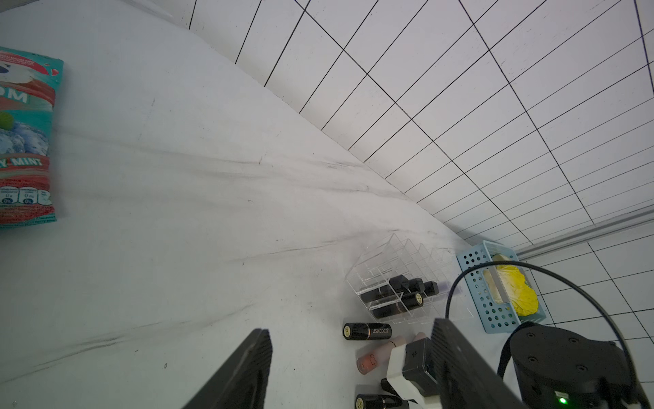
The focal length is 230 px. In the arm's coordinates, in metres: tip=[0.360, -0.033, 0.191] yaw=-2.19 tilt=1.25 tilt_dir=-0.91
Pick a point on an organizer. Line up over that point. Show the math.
Organizer: pixel (412, 257)
Where the gripper would land: (208, 369)
Gap right in the image: about 0.343 m
Gap up in the image: about 0.204 m
Image right, in the arm's axes = (cos(yaw), sin(yaw)) = (cos(-2.19), sin(-2.19)) = (-0.580, -0.814)
Image up, in the arm's axes = (-sin(yaw), cos(yaw)) = (0.814, -0.580)
Move = gap right * image right + gap up * image up = 0.343 * (-0.580, -0.814) + 0.204 * (0.814, -0.580) = (-0.033, -0.398) m
Goal = tip + move = (0.360, -0.033) + (-0.033, -0.398) = (0.327, -0.431) m
Distance to move = sqrt((-0.033)^2 + (-0.398)^2) = 0.399 m
Lined up before the move (within 0.02 m)? 0.399 >= 0.02, so no
